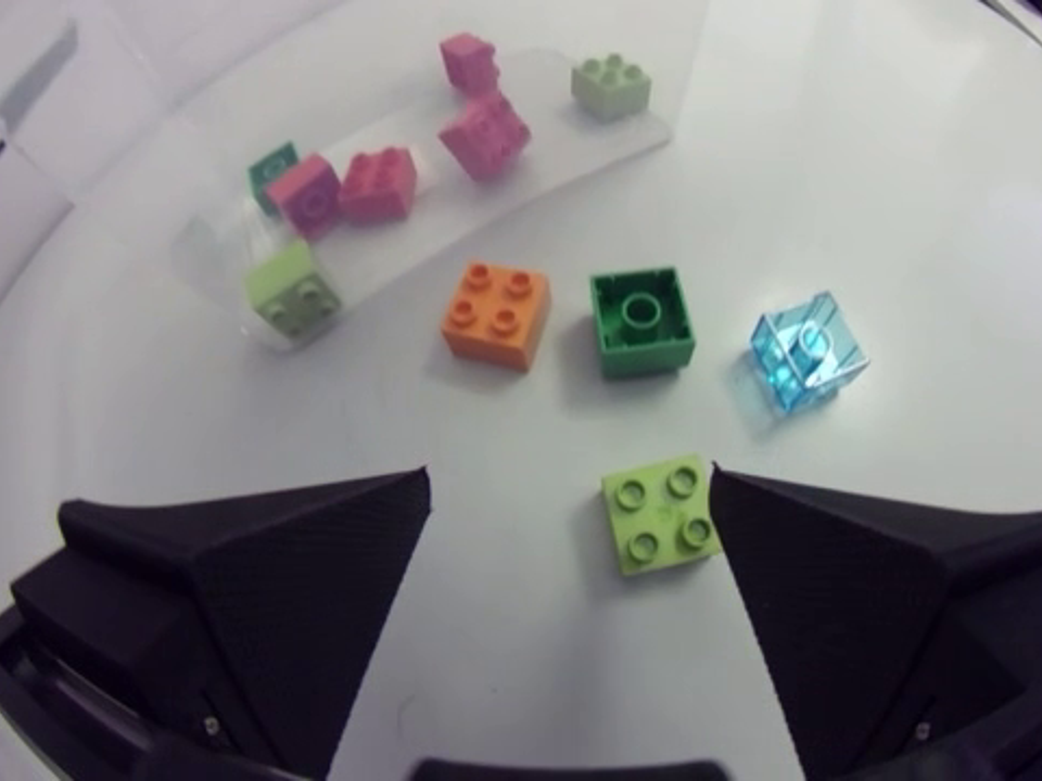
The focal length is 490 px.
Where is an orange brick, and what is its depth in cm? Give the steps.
Position in the image: (498, 315)
Edges: (449, 302), (542, 325)
Span in the image = sqrt((542 - 449)^2 + (325 - 302)^2) = 96 px
Actual span: about 3.4 cm
Distance = focal length * actual span / span in the image = 490 * 3.4 / 96 = 17.4 cm
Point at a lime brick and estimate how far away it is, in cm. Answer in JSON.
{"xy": [658, 515], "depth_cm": 13.4}
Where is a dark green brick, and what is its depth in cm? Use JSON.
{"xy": [643, 324], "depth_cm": 17.7}
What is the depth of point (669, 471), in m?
0.139
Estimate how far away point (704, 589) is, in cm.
14.4
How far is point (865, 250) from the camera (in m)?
0.199
